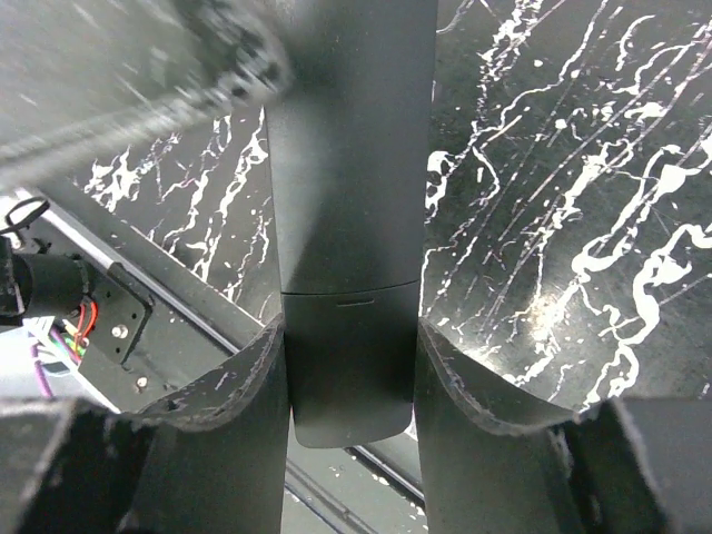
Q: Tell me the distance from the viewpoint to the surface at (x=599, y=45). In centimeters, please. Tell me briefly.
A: About 30.2 centimeters from the camera.
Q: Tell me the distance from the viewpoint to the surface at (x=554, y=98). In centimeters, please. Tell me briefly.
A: About 31.1 centimeters from the camera.
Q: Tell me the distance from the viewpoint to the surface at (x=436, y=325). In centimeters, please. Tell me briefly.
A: About 33.6 centimeters from the camera.
